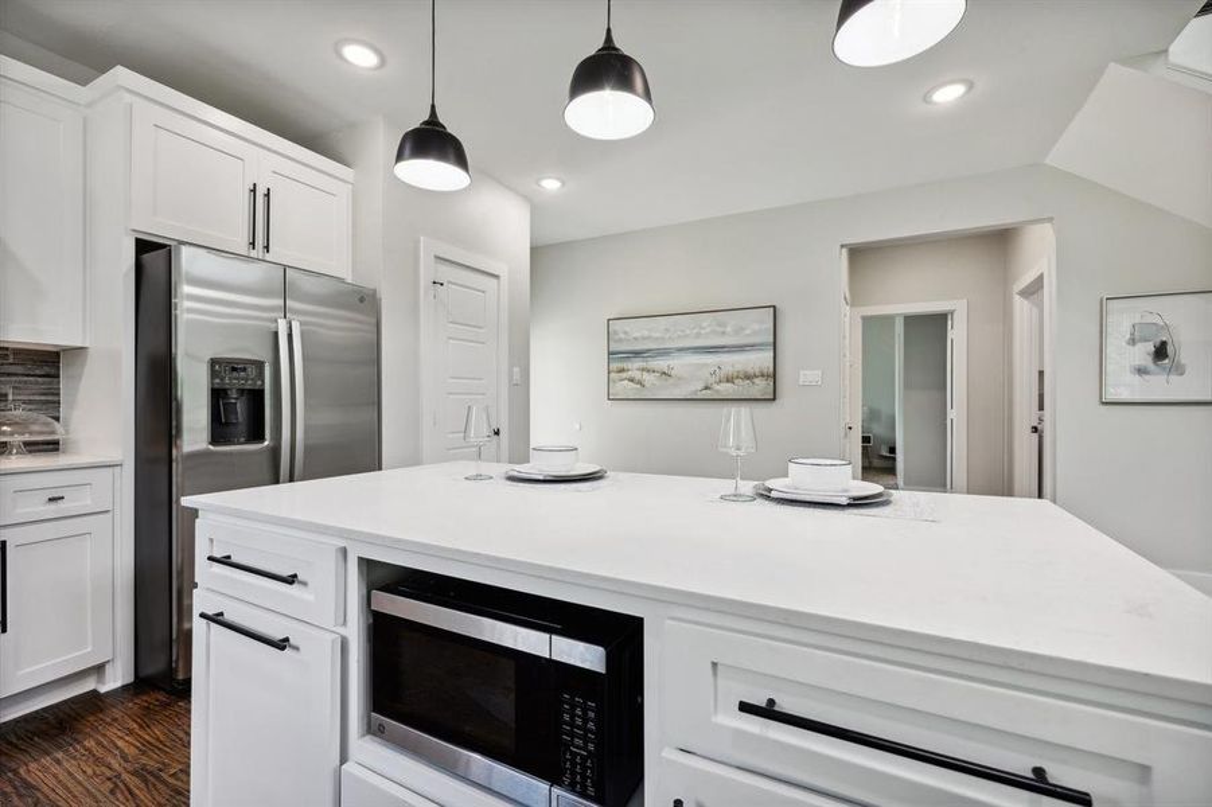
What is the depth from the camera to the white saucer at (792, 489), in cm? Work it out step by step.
Edges: (764, 486), (886, 490)
Real size parallel to the image plane ~ 28.6 cm
Size in the image = sqrt((886 - 764)**2 + (490 - 486)**2) = 122 px
Focal length ~ 540 px
Depth = focal length * real size / size in the image = 540 * 28.6 / 122 = 126.6 cm
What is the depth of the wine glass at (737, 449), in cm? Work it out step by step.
Edges: (737, 405), (737, 502)
Real size parallel to the image plane ~ 23.3 cm
Size in the image = 502 - 405 = 97 px
Depth = focal length * real size / size in the image = 540 * 23.3 / 97 = 129.7 cm
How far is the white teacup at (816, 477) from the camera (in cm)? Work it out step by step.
Edges: (787, 473), (853, 476)
Real size parallel to the image plane ~ 15.2 cm
Size in the image = sqrt((853 - 787)**2 + (476 - 473)**2) = 66 px
Depth = focal length * real size / size in the image = 540 * 15.2 / 66 = 124.4 cm
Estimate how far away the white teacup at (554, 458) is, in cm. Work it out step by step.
Edges: (530, 458), (578, 459)
Real size parallel to the image plane ~ 14.2 cm
Size in the image = sqrt((578 - 530)**2 + (459 - 458)**2) = 48 px
Depth = focal length * real size / size in the image = 540 * 14.2 / 48 = 159.8 cm
